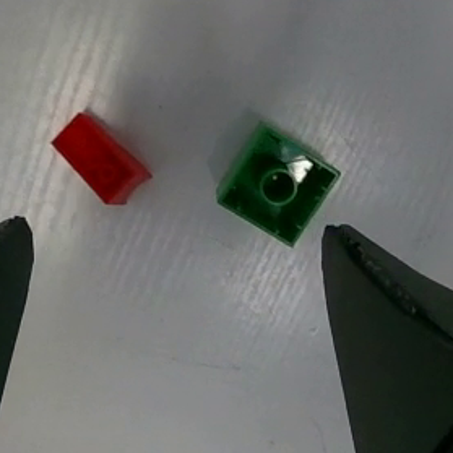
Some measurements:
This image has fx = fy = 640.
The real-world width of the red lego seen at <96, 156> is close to 0.017 m.
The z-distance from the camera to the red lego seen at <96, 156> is 0.228 m.
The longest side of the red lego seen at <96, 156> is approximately 0.033 m.
